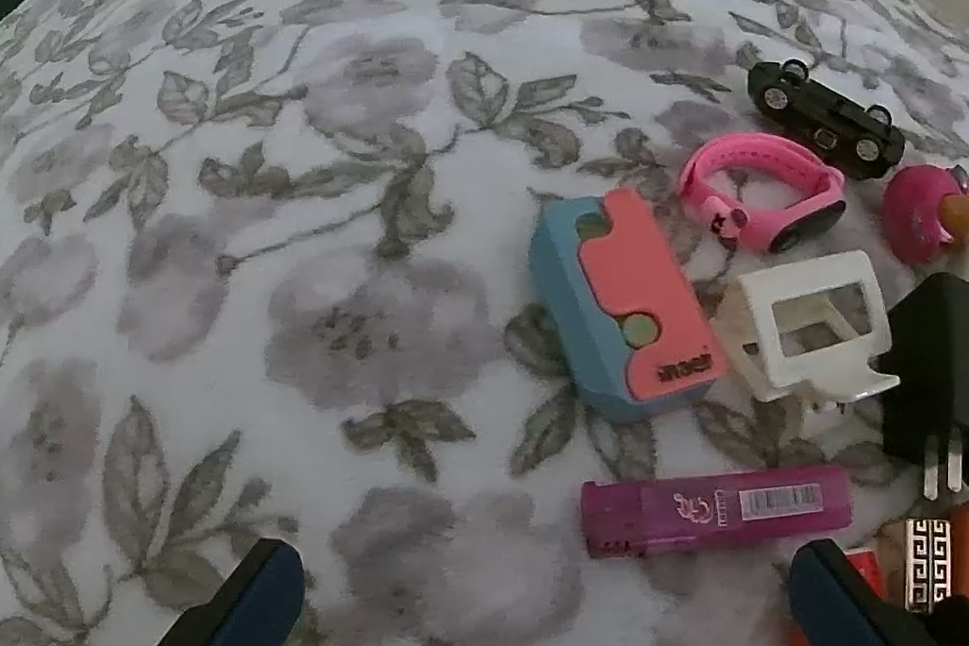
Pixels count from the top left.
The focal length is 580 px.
Prompt: Which edge of the image, right or left, should be trimmed inward to remove the pink watch while keeping the black plug?
A. right
B. left
Response: B

Prompt: Imagine arms parked at each side of the frame. Which arm, right or left, would need to stretch more to reach the pink watch?
A. right
B. left
Response: B

Prompt: Which thirds line could the black plug reach without crossing the centre of the frame: right or left?
A. left
B. right
Response: B

Prompt: Sliding a ruler held flat across the picture from its top edge downward, which of the purple lighter or the pink watch does the ruler reach first?
A. the pink watch
B. the purple lighter
Response: A

Prompt: Which side edge, left or right, could the purple lighter reach only after the longer sideways trip?
A. right
B. left
Response: B

